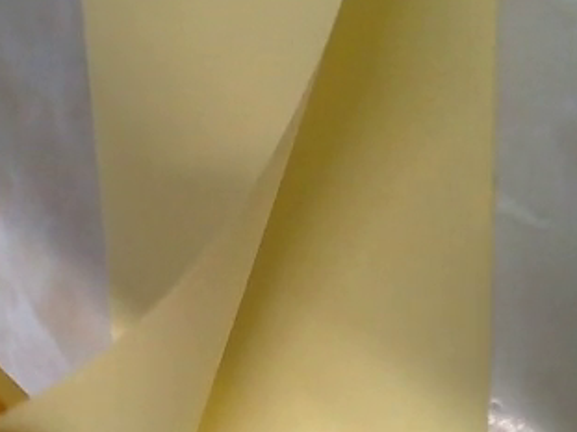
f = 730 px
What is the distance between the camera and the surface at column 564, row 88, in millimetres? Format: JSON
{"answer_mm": 96}
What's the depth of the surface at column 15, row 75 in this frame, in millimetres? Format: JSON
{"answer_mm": 197}
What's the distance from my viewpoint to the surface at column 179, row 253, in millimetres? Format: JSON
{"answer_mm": 155}
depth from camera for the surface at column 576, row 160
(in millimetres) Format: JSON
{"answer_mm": 96}
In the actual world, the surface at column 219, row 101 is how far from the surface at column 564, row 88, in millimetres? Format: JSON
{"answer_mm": 65}
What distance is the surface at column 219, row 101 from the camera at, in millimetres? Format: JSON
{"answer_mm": 141}
